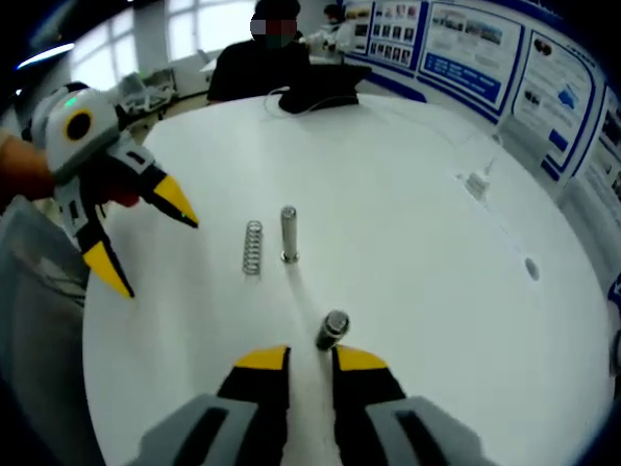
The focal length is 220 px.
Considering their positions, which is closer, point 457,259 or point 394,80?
point 457,259

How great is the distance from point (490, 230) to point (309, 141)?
1.068 feet

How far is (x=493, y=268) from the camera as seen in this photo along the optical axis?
20.4cm

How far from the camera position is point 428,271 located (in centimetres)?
19.9

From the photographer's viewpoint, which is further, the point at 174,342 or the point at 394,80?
the point at 394,80

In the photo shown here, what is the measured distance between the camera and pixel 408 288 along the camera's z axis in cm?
18.6

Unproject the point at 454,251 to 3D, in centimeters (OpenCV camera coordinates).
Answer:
(16.9, 2.0, 21.7)

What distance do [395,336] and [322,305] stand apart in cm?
6.7

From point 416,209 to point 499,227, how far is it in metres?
0.169

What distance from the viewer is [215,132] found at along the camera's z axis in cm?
37.4

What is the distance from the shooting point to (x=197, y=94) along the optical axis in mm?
3363

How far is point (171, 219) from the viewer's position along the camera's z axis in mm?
225

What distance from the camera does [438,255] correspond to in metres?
0.212

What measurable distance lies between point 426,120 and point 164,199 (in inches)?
26.83

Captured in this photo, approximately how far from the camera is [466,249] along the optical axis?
8.67 inches

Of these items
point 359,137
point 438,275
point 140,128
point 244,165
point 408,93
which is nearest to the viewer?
point 438,275

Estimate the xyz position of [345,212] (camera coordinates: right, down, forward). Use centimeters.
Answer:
(3.9, -2.4, 24.4)

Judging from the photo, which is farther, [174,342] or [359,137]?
[359,137]

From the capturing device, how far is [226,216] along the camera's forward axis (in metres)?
0.231

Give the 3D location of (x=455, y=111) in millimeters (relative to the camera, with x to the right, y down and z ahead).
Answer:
(1498, -1294, 1650)

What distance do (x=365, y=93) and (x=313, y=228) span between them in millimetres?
3771

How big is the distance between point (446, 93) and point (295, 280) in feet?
8.500

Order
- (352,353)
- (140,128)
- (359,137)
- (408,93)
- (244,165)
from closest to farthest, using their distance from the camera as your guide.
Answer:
(352,353), (244,165), (359,137), (408,93), (140,128)
